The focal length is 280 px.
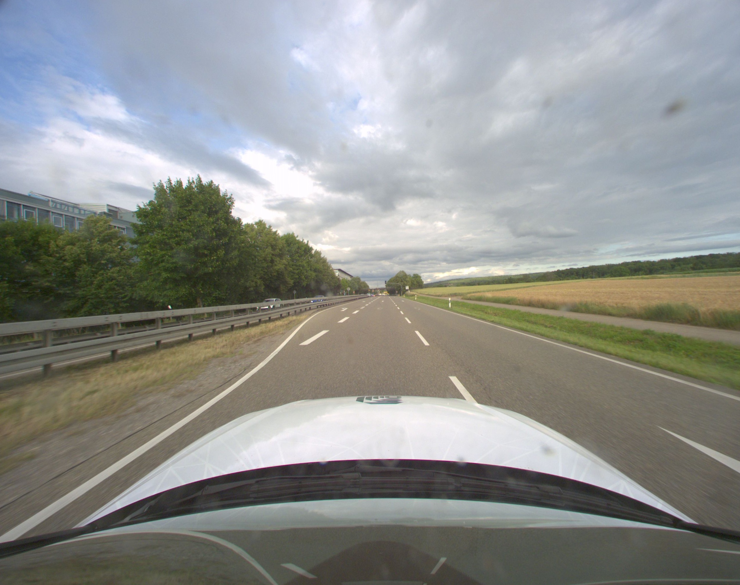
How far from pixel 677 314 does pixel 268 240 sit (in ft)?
137

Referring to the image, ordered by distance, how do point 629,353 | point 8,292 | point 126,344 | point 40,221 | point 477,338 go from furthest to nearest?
point 40,221 > point 8,292 > point 477,338 > point 126,344 > point 629,353

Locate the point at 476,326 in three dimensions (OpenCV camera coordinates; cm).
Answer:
(435, 151, 1190)

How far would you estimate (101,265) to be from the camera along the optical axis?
91.0 ft

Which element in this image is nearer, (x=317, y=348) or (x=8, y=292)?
(x=317, y=348)

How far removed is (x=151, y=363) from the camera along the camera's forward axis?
619 centimetres

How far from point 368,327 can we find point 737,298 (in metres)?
19.2

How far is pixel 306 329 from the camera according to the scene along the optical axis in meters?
12.0

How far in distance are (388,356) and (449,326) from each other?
600 centimetres

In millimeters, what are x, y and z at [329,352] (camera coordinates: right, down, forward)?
(-1171, 1549, 7086)

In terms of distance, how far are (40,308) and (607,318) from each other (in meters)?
45.4

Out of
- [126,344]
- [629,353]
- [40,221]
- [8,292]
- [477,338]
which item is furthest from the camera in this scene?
[40,221]

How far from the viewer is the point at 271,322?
15.6m

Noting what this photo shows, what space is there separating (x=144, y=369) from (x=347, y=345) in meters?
4.60

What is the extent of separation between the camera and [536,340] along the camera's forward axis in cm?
826

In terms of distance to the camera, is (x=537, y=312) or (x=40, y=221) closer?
(x=537, y=312)

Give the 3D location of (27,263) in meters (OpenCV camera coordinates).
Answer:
(-35.90, -2.76, 28.61)

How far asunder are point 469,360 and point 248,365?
4.91 metres

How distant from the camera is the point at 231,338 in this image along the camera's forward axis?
965 cm

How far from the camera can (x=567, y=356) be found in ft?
20.4

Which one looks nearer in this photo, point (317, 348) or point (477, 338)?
point (317, 348)

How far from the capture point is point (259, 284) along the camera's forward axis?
38.8 meters

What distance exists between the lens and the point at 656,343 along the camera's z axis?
10117mm
